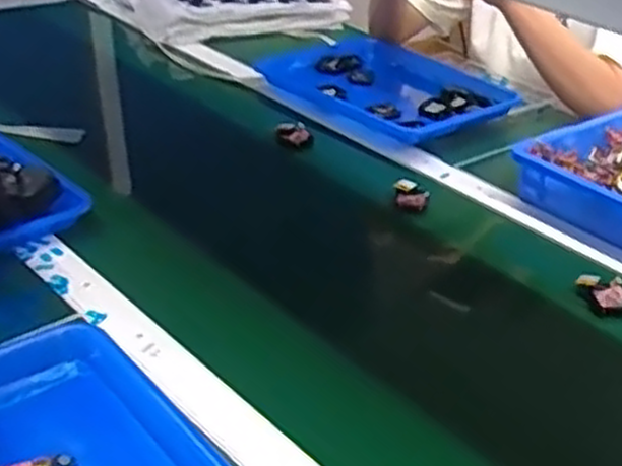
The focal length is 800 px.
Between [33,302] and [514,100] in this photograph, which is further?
[514,100]

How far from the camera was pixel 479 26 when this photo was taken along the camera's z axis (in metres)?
1.281

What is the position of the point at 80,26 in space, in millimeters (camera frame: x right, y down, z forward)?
(-376, -346, 1490)

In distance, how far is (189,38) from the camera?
4.311 ft

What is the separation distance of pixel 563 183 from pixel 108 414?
510mm

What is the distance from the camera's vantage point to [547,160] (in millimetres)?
875

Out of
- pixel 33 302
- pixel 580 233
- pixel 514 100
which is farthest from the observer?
pixel 514 100

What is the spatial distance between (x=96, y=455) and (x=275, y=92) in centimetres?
69.5

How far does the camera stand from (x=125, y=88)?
5.229 feet

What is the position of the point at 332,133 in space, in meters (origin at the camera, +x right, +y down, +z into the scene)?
(0.032, -0.126, 1.046)

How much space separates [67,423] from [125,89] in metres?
1.043

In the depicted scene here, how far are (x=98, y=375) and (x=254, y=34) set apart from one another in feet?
2.604

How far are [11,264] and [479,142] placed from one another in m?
0.562

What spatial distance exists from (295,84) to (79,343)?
0.608 metres

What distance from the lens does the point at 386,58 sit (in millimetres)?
1240

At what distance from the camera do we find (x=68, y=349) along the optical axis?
0.678m

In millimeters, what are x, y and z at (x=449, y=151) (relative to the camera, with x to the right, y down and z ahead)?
(177, -104, 1015)

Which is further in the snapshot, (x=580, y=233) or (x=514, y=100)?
(x=514, y=100)

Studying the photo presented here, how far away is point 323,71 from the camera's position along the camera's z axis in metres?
1.189

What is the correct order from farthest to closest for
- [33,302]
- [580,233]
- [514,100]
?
[514,100] → [580,233] → [33,302]

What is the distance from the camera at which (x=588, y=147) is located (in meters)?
0.951

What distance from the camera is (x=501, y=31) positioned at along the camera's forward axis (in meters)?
1.253
